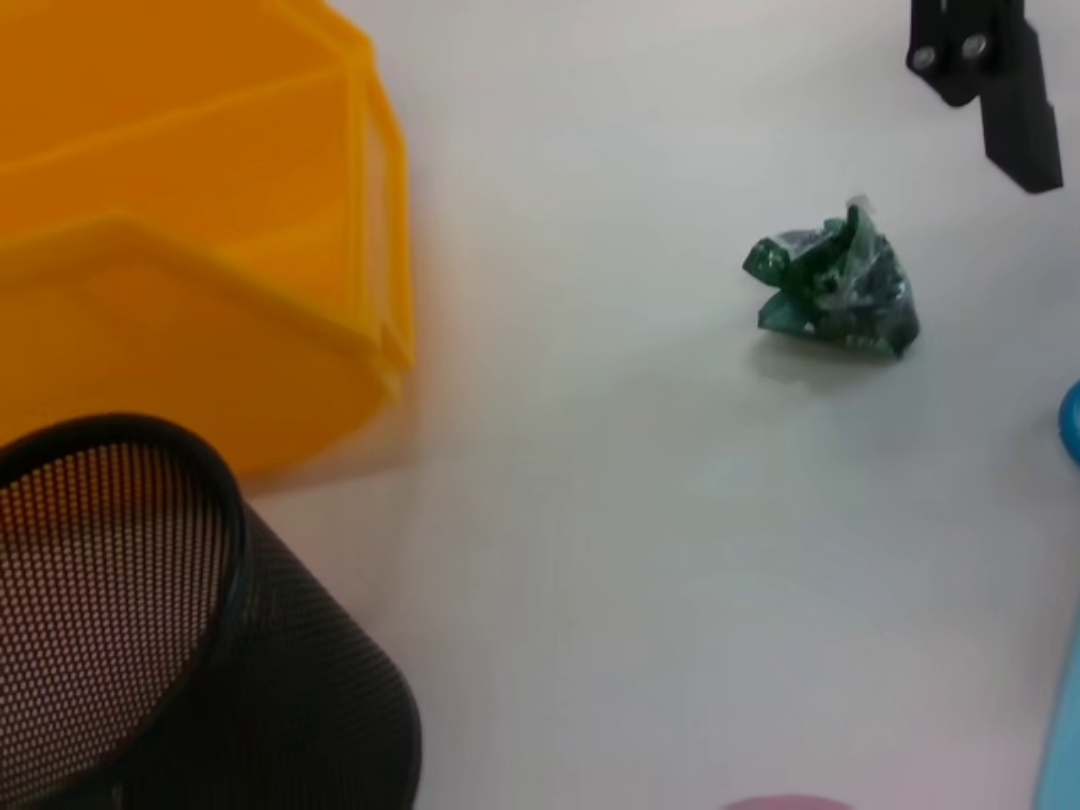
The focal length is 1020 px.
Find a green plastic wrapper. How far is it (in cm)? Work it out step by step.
Pixel: (841, 282)
Edge pixels: (761, 328), (901, 268)
Size in the image = sqrt((901 - 761)**2 + (328 - 268)**2) = 152 px
Actual size ~ 4.1 cm
Distance from the camera = focal length * actual size / size in the image = 1020 * 4.1 / 152 = 27.5 cm
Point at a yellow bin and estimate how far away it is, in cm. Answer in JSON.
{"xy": [248, 299], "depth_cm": 25.3}
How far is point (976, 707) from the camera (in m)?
0.23
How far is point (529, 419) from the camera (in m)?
0.32
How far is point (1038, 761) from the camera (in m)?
0.22
